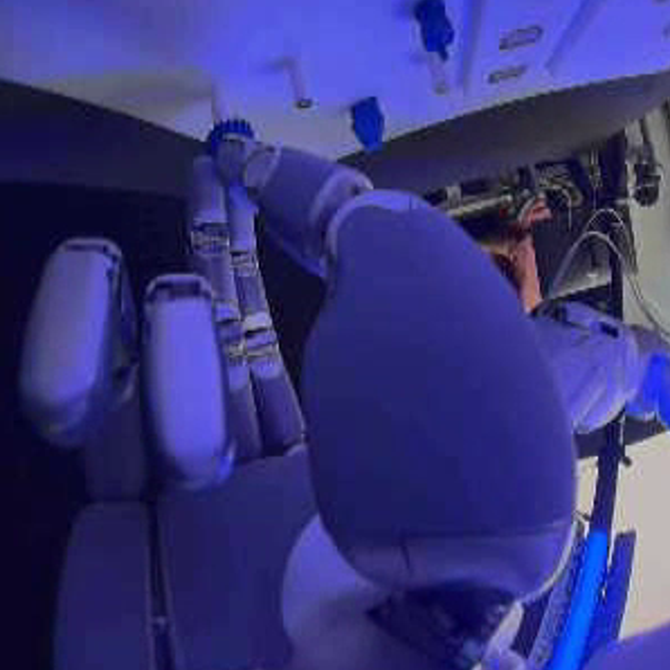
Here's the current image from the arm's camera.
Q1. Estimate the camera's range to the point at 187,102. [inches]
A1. 4.7

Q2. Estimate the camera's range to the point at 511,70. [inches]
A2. 5.3

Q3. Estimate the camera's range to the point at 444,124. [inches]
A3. 9.1

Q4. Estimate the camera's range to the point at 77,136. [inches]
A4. 4.3

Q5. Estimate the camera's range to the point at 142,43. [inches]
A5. 2.9

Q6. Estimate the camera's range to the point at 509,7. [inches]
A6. 3.3

